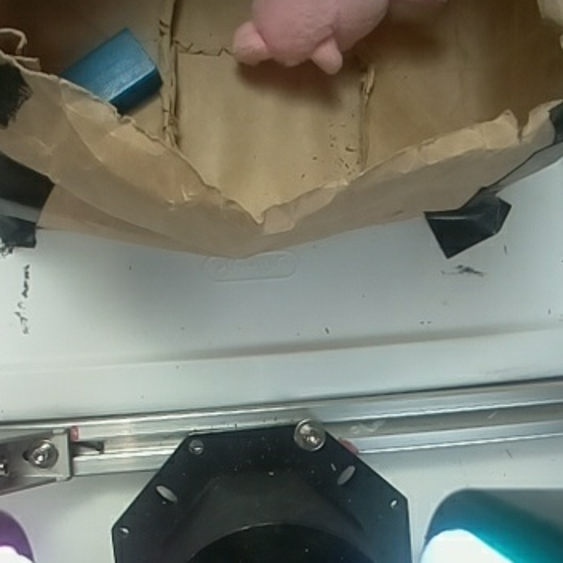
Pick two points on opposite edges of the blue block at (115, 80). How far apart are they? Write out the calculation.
Actual size ≈ 3.7 cm
Opposite edges: (95, 50), (134, 108)
Size in the image = √((134 - 95)² + (108 - 50)²) = 70 px
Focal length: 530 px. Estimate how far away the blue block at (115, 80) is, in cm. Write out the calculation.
Distance = focal length · actual size / size in the image = 530 · 3.7 / 70 = 28.0 cm
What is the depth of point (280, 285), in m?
0.293
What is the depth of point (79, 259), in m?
0.297
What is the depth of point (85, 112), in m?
0.158
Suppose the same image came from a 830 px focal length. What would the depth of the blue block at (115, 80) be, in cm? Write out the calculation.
Distance = focal length · actual size / size in the image = 830 · 3.7 / 70 = 43.9 cm
